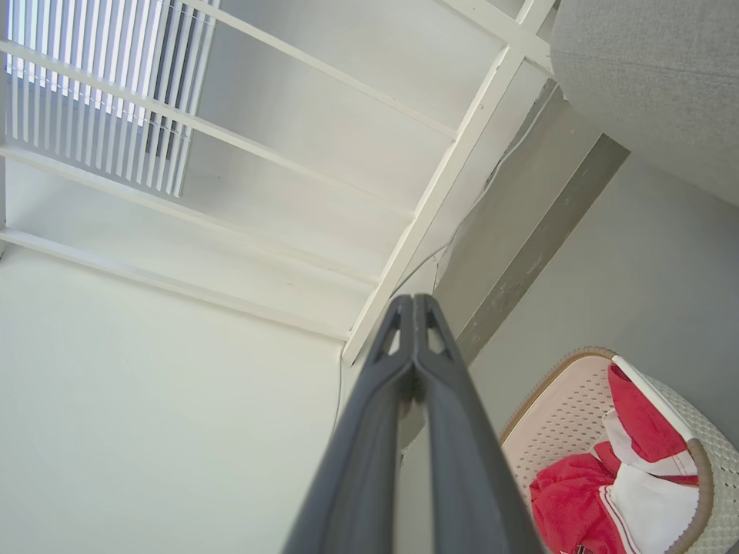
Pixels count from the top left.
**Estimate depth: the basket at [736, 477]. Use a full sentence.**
From the lens, the basket at [736, 477] is about 28.8 cm away.

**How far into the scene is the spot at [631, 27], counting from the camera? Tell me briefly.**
The depth of the spot at [631, 27] is 25.4 cm.

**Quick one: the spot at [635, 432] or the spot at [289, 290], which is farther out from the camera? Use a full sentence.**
Given the spot at [289, 290] and the spot at [635, 432], the farther one from the lens is the spot at [289, 290].

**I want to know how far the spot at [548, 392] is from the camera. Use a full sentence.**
The z-distance from the camera to the spot at [548, 392] is 46.8 cm.

